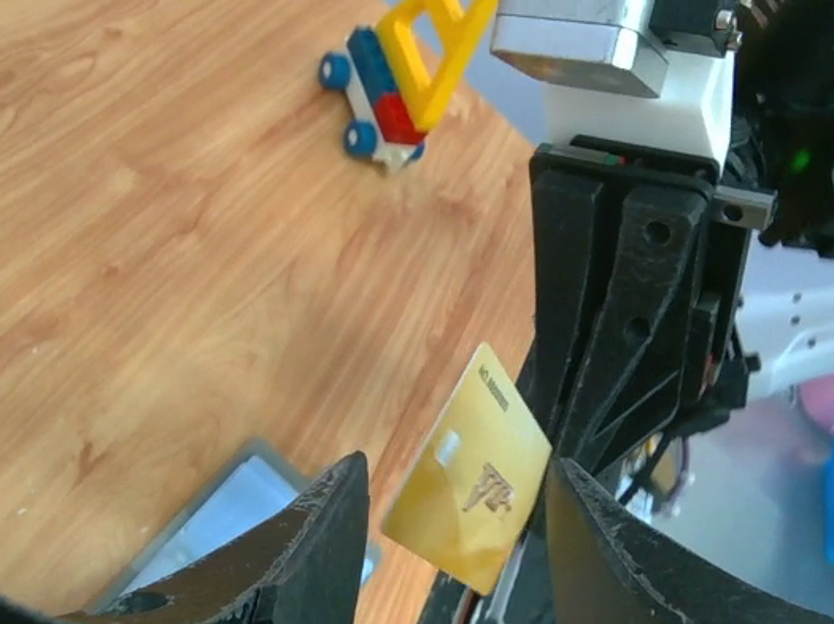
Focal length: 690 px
The gold credit card sits 45 millimeters from the gripper's fingertips.
